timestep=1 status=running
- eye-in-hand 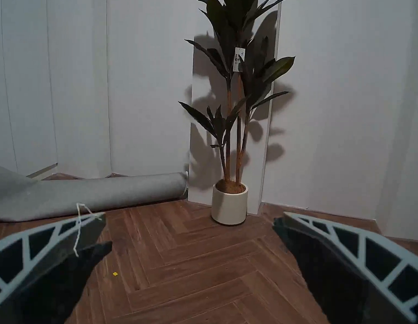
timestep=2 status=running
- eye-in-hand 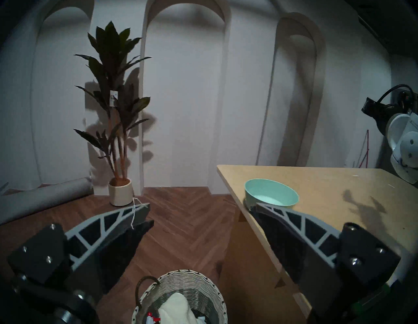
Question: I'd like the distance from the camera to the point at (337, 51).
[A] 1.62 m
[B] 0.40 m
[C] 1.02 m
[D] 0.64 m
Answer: [A] 1.62 m

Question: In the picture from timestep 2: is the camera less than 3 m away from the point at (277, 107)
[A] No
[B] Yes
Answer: [B] Yes

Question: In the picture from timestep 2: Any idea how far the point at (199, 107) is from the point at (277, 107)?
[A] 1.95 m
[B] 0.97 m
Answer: [B] 0.97 m

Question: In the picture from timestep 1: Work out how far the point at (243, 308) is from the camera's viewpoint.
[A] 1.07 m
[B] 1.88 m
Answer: [A] 1.07 m

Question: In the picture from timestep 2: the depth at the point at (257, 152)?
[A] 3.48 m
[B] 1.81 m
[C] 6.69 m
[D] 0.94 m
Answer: [B] 1.81 m

